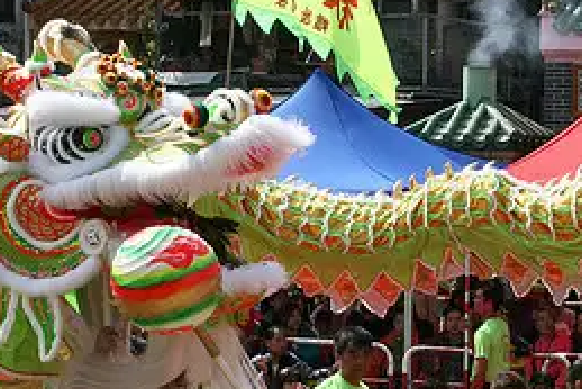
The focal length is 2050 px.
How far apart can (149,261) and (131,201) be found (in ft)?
2.44

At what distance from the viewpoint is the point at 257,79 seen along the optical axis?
2108 cm

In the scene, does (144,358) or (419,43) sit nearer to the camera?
(144,358)

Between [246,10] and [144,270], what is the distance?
675 centimetres

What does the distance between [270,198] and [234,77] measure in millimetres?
10993

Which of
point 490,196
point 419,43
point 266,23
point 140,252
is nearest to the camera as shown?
point 140,252

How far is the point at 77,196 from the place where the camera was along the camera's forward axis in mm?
6706

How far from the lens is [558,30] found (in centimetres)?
1786

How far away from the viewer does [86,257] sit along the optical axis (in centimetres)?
677

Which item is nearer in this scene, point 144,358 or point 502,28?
point 144,358

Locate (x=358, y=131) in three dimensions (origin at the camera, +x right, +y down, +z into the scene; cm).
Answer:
(46, -43, 1395)

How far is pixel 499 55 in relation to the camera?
858 inches

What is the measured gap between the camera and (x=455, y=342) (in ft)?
48.2

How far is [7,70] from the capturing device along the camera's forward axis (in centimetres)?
706

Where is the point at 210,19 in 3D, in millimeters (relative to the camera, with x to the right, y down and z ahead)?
(-846, -1829, 21526)

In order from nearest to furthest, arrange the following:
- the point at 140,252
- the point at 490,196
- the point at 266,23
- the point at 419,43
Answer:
the point at 140,252 → the point at 490,196 → the point at 266,23 → the point at 419,43

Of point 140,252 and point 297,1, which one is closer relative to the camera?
point 140,252

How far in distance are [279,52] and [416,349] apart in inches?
326

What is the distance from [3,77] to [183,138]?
0.72 metres

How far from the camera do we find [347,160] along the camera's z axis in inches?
532

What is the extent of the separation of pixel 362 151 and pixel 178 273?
7.80 m

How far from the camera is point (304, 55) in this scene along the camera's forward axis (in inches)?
859

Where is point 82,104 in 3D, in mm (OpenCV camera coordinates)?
(-695, -299, 6832)
